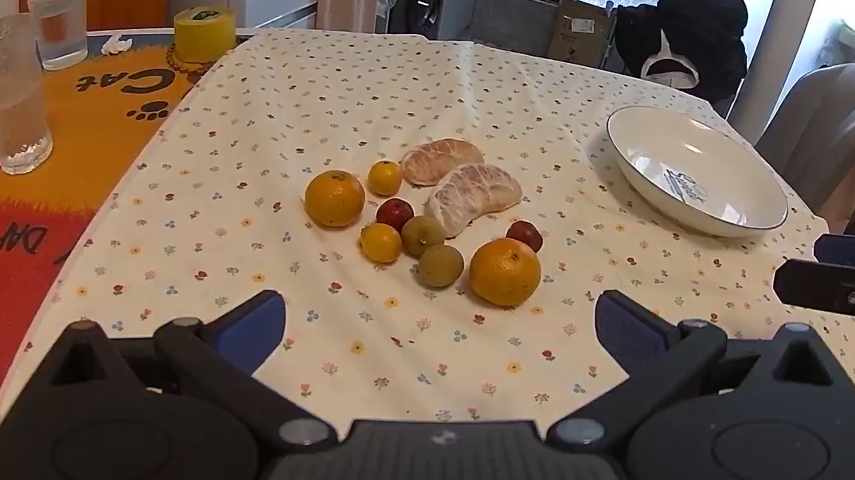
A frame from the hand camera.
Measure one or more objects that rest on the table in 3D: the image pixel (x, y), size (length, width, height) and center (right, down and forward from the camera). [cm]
- green round fruit: [440, 266]; [2.4, 1.6, 2.1]; [0.8, 1.9, 28.4] cm
- green round fruit: [420, 233]; [2.2, 2.0, 2.1]; [-0.4, 0.1, 30.1] cm

